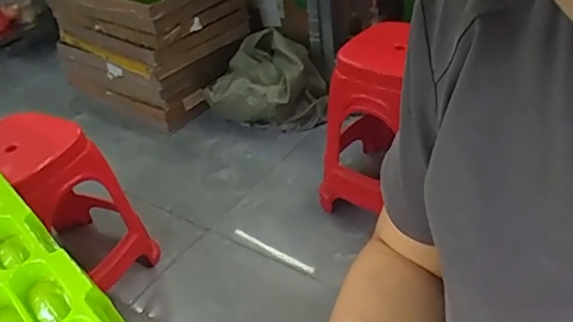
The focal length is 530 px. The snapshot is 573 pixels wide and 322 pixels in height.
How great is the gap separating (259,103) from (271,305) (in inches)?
27.08

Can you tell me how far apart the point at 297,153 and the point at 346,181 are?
0.989 ft

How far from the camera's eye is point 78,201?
1.441 m

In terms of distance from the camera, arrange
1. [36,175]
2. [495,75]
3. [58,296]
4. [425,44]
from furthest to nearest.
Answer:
[36,175], [58,296], [425,44], [495,75]

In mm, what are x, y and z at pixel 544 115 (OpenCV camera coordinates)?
(112, -20, 232)

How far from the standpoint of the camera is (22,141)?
1.184m

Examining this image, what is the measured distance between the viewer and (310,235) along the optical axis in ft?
4.819

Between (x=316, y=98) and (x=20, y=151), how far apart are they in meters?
0.982

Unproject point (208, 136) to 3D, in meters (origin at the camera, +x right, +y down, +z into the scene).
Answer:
(-0.272, -0.085, 1.872)

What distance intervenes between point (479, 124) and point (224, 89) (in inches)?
62.74

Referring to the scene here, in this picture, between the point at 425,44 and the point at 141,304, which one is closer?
the point at 425,44

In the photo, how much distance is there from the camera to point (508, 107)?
0.247 metres

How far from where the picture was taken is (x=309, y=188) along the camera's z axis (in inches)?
63.75

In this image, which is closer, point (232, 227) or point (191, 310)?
point (191, 310)

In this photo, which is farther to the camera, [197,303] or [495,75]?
[197,303]

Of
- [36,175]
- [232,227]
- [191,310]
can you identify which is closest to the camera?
[36,175]

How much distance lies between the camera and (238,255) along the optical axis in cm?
141.1

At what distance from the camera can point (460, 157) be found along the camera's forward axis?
10.66 inches

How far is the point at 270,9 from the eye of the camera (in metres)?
1.957

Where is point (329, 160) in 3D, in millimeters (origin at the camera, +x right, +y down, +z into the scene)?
(115, -1, 1435)

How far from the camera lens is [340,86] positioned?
1341 millimetres

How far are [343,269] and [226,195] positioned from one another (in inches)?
17.13

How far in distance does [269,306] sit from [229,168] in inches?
22.04
